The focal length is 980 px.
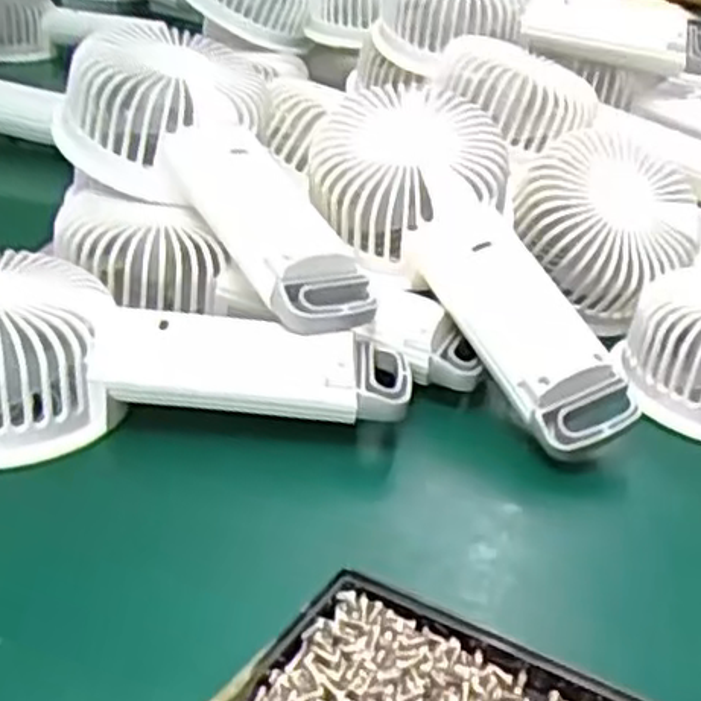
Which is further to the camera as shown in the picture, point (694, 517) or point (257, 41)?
point (257, 41)

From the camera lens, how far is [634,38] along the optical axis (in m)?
0.498

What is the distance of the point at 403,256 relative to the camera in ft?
1.249

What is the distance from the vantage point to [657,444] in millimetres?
358

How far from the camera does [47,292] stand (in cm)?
32.4

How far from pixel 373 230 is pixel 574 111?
0.127 m

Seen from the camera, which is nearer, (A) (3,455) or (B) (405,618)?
(B) (405,618)

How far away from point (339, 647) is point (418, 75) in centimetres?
35.7

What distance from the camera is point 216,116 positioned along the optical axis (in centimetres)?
39.0

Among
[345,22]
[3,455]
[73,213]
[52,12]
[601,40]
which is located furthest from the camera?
[52,12]

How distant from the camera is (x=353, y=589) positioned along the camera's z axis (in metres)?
0.248

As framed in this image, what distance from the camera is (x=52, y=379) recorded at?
1.038 ft

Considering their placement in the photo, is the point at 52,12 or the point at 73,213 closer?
the point at 73,213

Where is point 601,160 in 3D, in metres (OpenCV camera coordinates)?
(0.106, -0.080, 0.409)

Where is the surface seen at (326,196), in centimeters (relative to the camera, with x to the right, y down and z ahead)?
(-0.9, -5.9, 37.7)

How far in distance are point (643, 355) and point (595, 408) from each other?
4.7 cm

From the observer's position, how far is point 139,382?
0.323 m

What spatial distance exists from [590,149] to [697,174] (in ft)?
0.303

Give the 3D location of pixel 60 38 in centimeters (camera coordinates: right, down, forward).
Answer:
(-20.4, -21.9, 70.8)

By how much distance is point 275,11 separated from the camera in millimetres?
627

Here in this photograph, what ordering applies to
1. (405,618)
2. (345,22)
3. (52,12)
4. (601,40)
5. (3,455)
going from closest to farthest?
1. (405,618)
2. (3,455)
3. (601,40)
4. (345,22)
5. (52,12)

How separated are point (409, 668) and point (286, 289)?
15.2 cm

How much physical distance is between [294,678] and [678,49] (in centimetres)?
39.7
